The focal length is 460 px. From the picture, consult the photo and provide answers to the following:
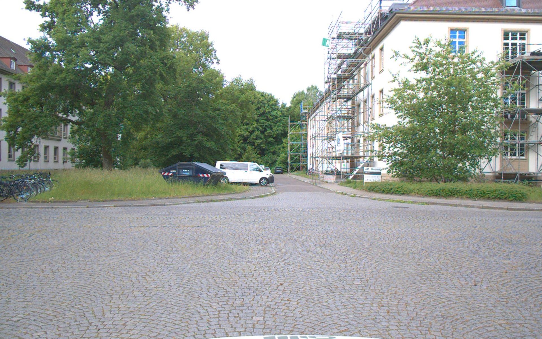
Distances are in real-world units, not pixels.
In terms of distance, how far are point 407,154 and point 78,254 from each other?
28.1m

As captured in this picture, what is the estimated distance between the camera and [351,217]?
1399cm

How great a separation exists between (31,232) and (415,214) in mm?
11117

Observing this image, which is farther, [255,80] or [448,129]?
[255,80]

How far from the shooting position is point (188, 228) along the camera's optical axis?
11184 mm

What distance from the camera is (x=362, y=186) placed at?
30859 mm

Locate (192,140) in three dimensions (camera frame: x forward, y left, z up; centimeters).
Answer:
(5484, 996, 298)

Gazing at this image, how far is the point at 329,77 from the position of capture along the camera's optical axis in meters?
48.2

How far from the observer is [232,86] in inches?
2518

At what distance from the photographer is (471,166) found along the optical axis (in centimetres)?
2729

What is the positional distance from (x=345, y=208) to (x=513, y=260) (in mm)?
8935

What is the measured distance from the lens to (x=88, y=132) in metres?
43.2

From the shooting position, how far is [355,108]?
48812mm

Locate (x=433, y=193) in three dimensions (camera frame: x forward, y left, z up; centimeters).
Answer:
(2386, -829, -132)

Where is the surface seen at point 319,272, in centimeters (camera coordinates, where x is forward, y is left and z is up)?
(675, -65, -149)

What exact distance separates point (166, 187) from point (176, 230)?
13.2 meters

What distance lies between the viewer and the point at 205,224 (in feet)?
39.1

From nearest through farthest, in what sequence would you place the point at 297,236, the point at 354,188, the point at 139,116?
1. the point at 297,236
2. the point at 354,188
3. the point at 139,116

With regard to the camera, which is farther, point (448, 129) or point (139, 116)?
point (139, 116)

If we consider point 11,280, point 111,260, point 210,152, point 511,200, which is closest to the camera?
point 11,280

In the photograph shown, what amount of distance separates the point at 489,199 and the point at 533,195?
6.20ft

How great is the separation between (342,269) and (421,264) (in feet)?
4.68
